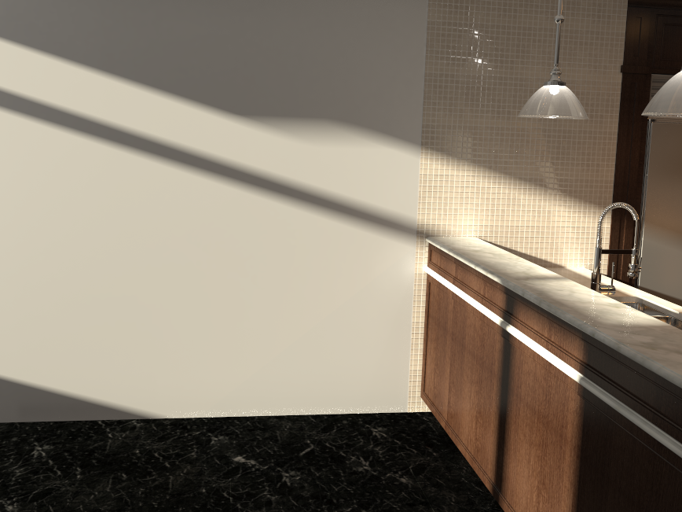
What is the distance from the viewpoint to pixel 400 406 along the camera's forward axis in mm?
4371

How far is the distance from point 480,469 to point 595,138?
2130 mm

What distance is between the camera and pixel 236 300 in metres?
4.07

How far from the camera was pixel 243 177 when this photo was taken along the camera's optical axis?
3.94 meters

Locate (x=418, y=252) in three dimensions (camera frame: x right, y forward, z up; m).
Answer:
(0.47, 4.20, 0.02)

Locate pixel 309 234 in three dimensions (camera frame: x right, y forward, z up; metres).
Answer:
(-0.18, 4.07, 0.13)

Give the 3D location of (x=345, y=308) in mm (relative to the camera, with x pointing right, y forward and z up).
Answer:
(25, 4191, -311)

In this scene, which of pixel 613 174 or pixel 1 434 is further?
pixel 613 174

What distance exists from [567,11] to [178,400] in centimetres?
326

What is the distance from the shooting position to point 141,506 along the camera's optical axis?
3218 millimetres

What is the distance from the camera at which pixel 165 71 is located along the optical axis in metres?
3.75

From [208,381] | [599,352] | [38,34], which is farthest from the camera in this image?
[208,381]

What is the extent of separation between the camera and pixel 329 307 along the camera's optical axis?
4.17 meters

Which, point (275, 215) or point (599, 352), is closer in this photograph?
point (599, 352)

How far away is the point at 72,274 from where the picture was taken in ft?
12.7

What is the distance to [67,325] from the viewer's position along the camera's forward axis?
3929mm

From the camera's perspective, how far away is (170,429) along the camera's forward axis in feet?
13.1

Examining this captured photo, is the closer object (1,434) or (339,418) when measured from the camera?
(1,434)

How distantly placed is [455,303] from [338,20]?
5.62 feet

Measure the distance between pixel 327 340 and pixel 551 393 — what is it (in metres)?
1.73

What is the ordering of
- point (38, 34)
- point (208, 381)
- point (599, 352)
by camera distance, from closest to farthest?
point (599, 352) < point (38, 34) < point (208, 381)

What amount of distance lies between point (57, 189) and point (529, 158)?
2753 millimetres

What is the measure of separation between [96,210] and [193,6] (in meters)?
1.26
